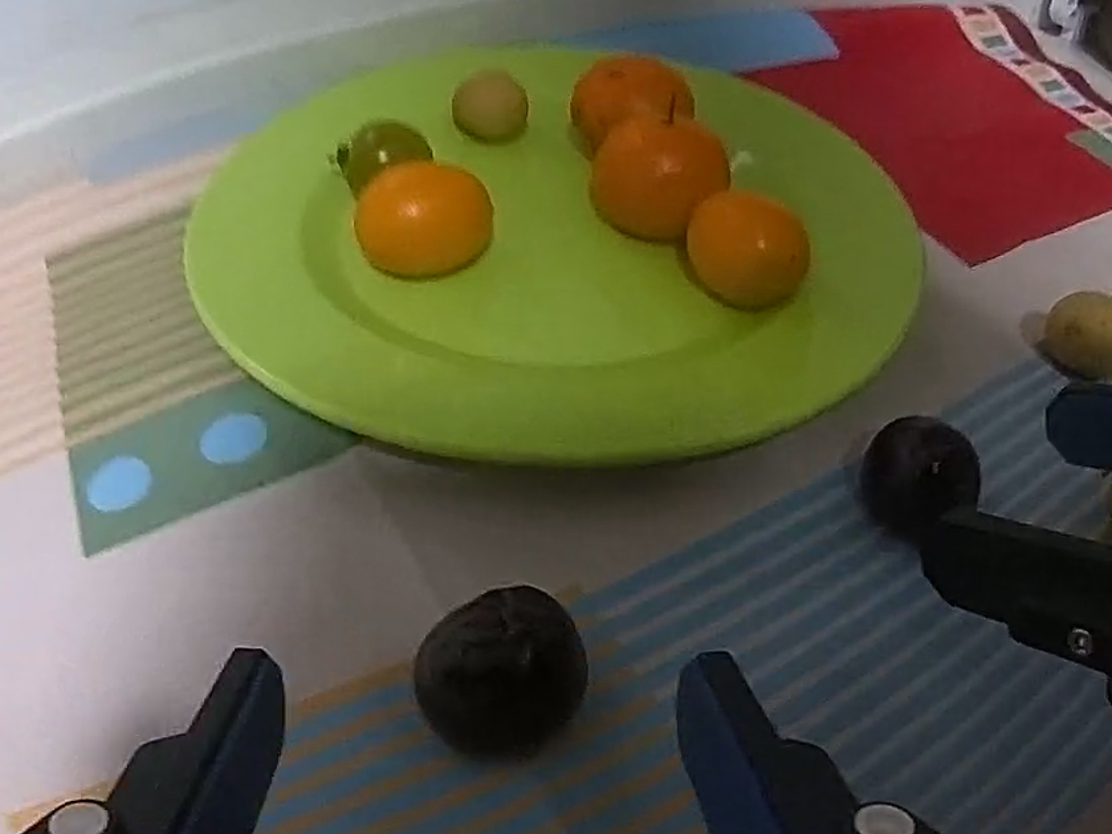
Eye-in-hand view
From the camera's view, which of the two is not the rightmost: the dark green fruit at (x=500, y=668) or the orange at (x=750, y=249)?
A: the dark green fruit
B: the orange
A
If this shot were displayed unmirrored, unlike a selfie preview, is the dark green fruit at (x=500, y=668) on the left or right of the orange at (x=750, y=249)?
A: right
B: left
B
